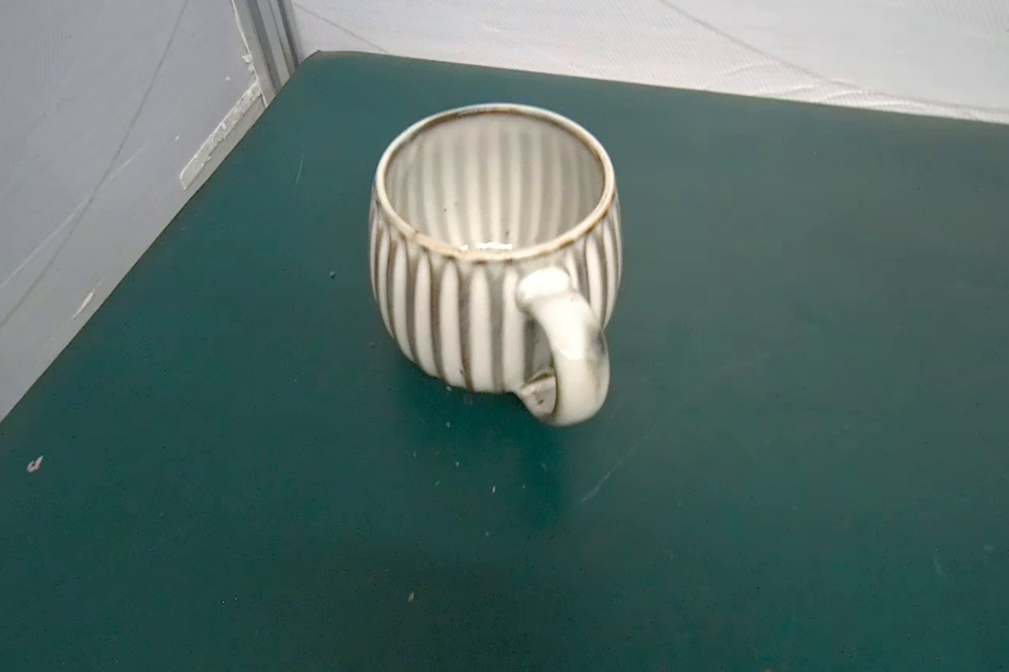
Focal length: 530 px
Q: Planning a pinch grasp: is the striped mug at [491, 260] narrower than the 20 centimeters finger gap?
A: yep
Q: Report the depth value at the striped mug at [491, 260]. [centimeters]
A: 16.6 centimeters or so.
